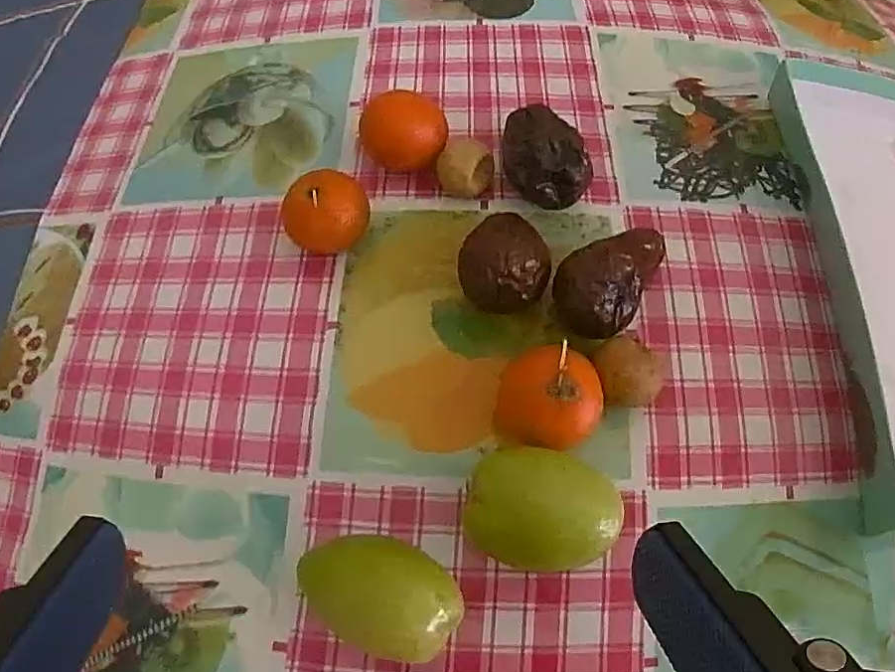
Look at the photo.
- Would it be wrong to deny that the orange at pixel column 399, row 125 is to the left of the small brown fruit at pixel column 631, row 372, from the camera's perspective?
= yes
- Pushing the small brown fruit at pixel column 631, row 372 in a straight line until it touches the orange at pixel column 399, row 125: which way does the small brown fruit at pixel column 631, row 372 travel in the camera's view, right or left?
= left
